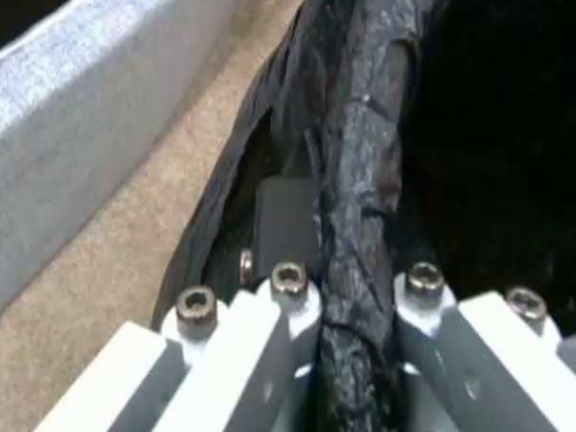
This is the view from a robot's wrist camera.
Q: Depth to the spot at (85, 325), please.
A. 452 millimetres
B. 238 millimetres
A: A
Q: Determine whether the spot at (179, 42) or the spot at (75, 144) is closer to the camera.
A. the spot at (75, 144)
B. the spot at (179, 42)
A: A
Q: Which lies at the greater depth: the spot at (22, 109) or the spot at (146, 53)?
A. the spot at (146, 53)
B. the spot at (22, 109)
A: A
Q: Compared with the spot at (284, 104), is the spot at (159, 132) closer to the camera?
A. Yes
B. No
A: B
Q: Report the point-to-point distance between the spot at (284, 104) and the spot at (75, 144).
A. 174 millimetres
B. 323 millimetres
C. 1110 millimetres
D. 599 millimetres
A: B
